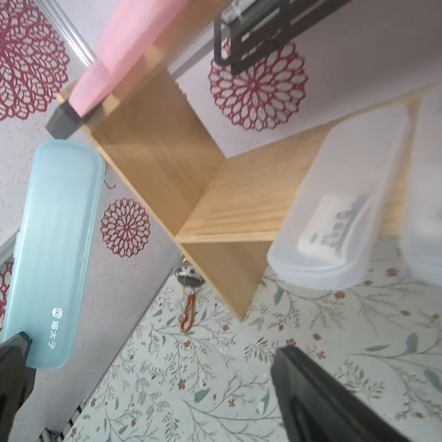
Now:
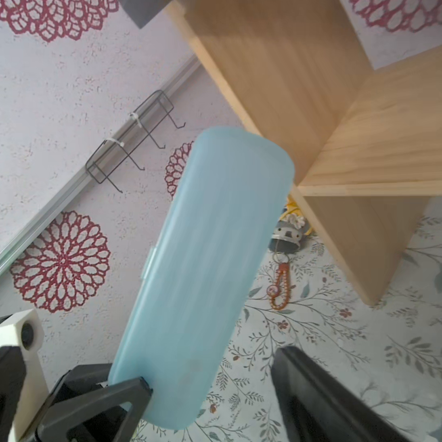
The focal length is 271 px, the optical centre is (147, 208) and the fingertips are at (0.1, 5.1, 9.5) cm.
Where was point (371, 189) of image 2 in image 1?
[209, 238]
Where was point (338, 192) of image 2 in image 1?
[196, 240]
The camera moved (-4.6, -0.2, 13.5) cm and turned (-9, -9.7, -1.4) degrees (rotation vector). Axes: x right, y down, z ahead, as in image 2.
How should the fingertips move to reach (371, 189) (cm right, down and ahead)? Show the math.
Same point in image 1: (209, 238)
Lens distortion: small
Corrected for the turn = (209, 238) rotated by (9, 9.7, 1.4) degrees = (259, 198)
Shift in x = 259 − 371 = -112 px
Pixels from centre = 259 − 147 = 112 px
Depth = (focal length × move right − pixels from centre × move ahead) ÷ shift = (271 × (-4.6) − 112 × 13.5) ÷ (-112) = (-1246.6 − 1512) ÷ (-112) = -2758.6 ÷ (-112) = 24.6 cm
Right of the camera = (x − centre x) × depth ÷ focal length = (371 − 147) × 24.6 ÷ 271 = 20.3 cm
Down from the camera = (y − centre y) × depth ÷ focal length = (189 − 208) × 24.6 ÷ 271 = -1.7 cm
From the fingertips = (right, down, depth) − fingertips = (20.3, -1.7, 24.6) − (0.1, 5.1, 9.5) = (20.2, -6.8, 15.1) cm
Between the fingers? no
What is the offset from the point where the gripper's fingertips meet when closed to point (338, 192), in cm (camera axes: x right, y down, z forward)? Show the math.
Same point in image 1: (196, 240)
Lens distortion: small
Corrected for the turn = (196, 240) rotated by (9, 9.7, 1.4) degrees = (245, 199)
Shift in x = 245 − 338 = -93 px
Pixels from centre = 245 − 147 = 98 px
Depth = (focal length × move right − pixels from centre × move ahead) ÷ shift = (271 × (-4.6) − 98 × 13.5) ÷ (-93) = (-1246.6 − 1323) ÷ (-93) = -2569.6 ÷ (-93) = 27.6 cm
Right of the camera = (x − centre x) × depth ÷ focal length = (338 − 147) × 27.6 ÷ 271 = 19.5 cm
Down from the camera = (y − centre y) × depth ÷ focal length = (192 − 208) × 27.6 ÷ 271 = -1.6 cm
From the fingertips = (right, down, depth) − fingertips = (19.5, -1.6, 27.6) − (0.1, 5.1, 9.5) = (19.4, -6.7, 18.1) cm
Between the fingers? no
